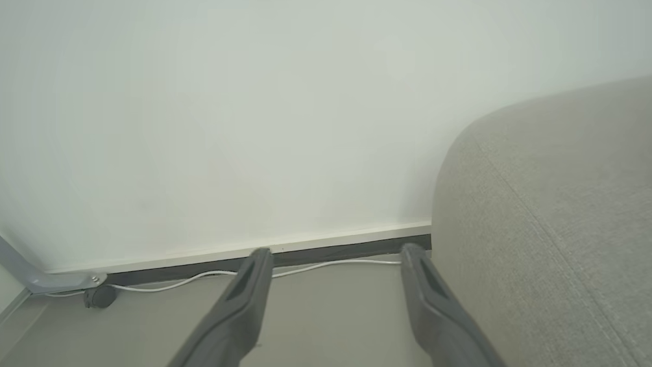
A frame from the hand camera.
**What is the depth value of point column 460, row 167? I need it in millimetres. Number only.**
348

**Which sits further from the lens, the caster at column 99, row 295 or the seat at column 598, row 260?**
caster

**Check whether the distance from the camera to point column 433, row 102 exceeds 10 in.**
Yep.

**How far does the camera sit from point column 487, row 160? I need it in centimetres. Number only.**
30.7

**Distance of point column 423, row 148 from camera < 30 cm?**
Nope.

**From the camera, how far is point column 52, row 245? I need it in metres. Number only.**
0.750

